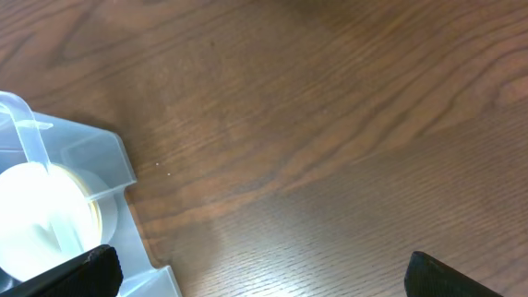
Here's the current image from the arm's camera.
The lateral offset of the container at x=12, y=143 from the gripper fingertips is twenty-nine centimetres left.
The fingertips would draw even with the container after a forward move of twenty-six centimetres.
